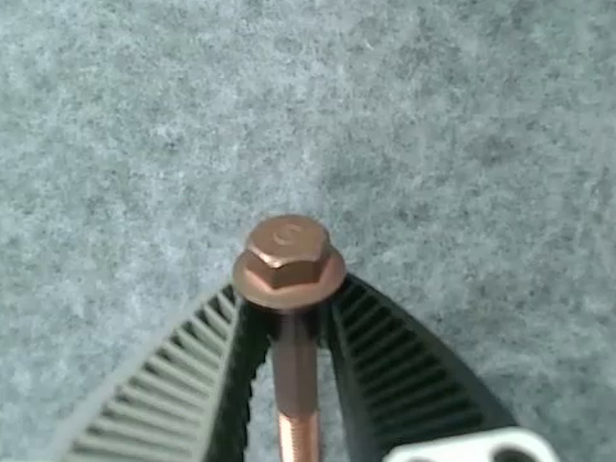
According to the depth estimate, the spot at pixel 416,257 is 14 cm from the camera.
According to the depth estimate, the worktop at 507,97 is 14 cm from the camera.
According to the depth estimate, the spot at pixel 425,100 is 14 cm from the camera.
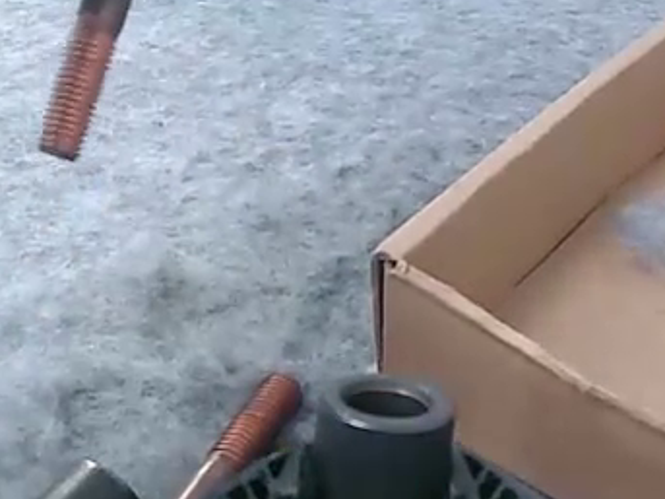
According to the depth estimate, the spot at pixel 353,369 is 21 cm from the camera.
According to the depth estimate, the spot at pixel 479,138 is 28 cm from the camera.
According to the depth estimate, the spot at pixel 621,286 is 22 cm from the camera.
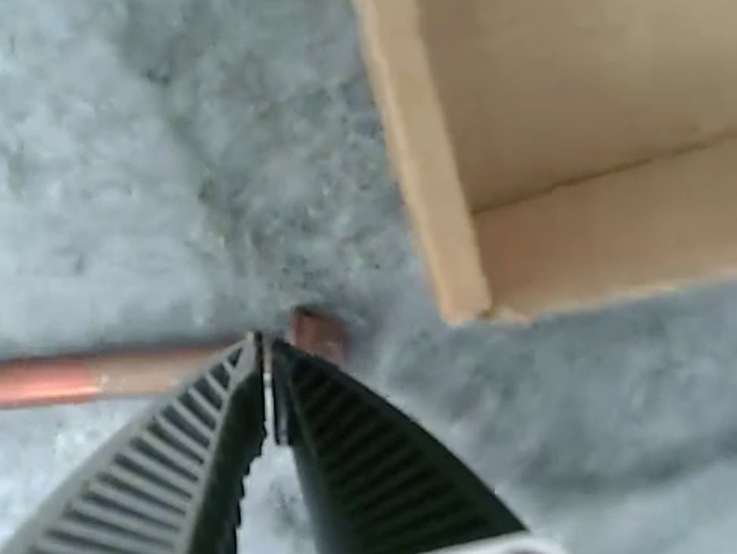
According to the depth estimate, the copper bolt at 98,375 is 13 cm from the camera.
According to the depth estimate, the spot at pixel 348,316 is 13 cm from the camera.
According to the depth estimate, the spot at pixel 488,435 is 15 cm from the camera.
